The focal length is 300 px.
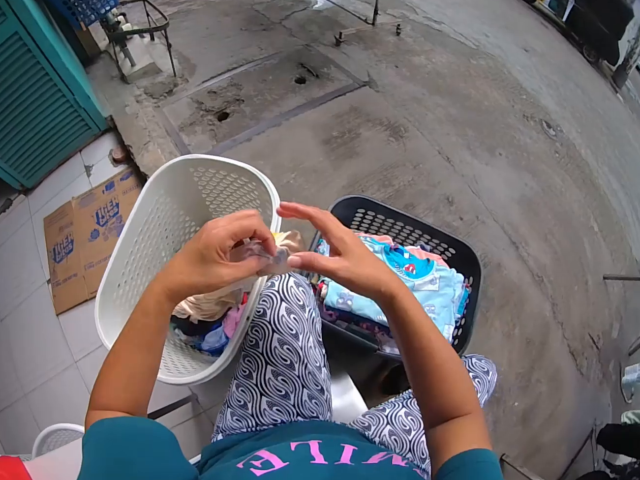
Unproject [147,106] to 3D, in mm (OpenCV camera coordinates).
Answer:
(-816, -681, 1219)

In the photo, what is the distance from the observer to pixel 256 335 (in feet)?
1.550

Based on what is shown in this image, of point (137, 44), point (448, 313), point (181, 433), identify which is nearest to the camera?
point (448, 313)

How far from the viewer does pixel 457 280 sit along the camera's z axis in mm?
672

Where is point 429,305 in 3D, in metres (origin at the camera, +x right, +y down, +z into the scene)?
(0.244, 0.137, 0.620)

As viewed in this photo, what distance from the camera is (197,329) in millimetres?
759

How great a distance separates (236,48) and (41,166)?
1299 mm

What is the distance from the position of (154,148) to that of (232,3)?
1.727m

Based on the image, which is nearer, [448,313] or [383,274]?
[383,274]

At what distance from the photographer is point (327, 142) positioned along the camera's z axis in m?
1.292

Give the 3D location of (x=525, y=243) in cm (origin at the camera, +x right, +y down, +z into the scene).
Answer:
(102.7, 1.1, 124.1)

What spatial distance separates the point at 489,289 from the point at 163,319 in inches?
48.16

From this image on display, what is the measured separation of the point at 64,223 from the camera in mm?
976

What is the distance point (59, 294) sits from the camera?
2.819ft

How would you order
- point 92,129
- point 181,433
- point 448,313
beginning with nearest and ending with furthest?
point 448,313, point 181,433, point 92,129

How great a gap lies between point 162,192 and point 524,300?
56.45 inches

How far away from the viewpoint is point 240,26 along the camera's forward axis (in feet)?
5.364

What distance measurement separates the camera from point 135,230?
55.5 centimetres

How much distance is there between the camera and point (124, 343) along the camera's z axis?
10.15 inches

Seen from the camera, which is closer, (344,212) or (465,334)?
(465,334)

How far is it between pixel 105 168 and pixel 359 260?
1.316m

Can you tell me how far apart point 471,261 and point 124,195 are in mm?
1255

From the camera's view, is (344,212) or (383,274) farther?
(344,212)
